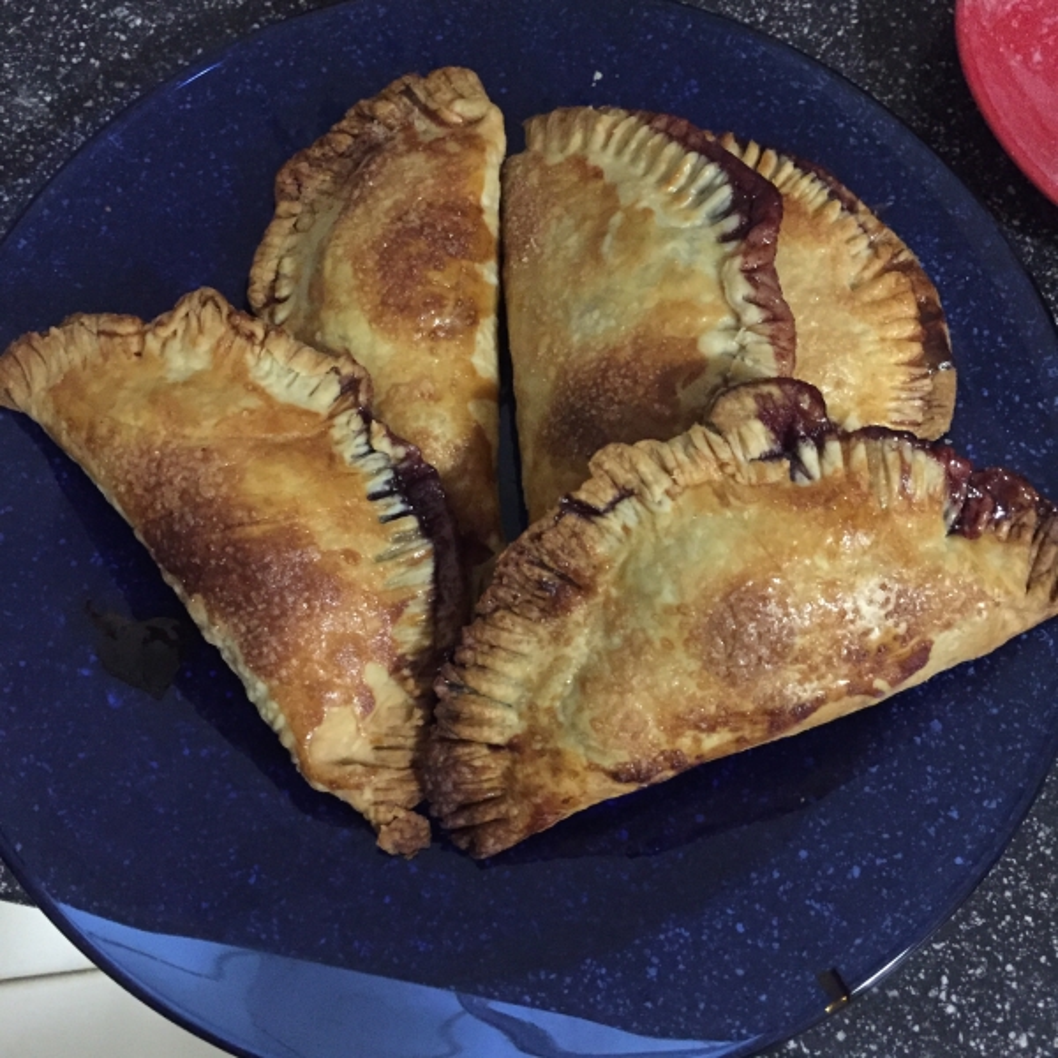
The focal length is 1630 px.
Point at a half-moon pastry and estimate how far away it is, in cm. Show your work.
Pixel: (404, 272)
Endpoints: (372, 99), (468, 565)
Apparent span = √((468 - 372)² + (565 - 99)²) = 476 px
True span ≈ 12.0 cm
Depth = focal length × true span / apparent span = 1630 × 12.0 / 476 = 41.1 cm
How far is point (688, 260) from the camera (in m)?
0.385
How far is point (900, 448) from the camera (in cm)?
36.3
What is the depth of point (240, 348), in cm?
39.3
